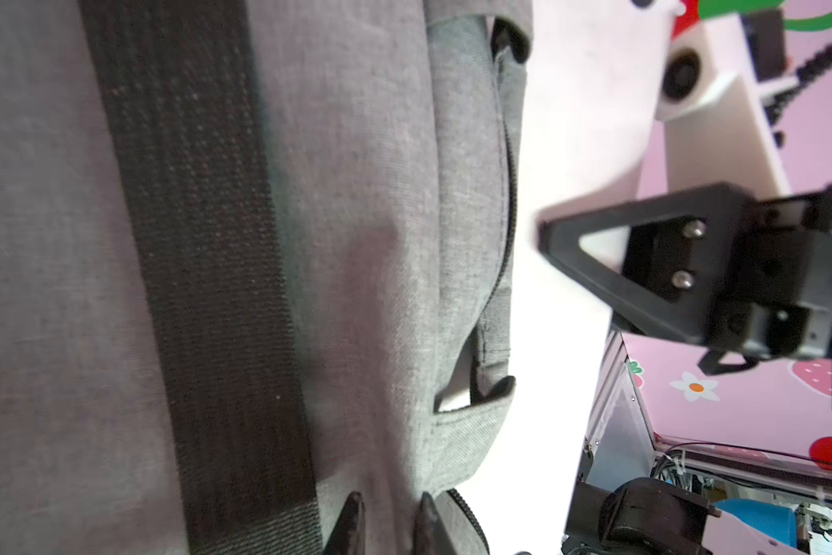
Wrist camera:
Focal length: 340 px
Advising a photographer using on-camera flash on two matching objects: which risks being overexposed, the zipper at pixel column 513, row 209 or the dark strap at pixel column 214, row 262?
the dark strap
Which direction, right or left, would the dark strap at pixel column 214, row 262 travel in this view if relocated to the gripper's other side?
right
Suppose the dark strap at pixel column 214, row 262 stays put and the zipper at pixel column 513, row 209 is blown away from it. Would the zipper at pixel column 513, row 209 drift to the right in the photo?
yes
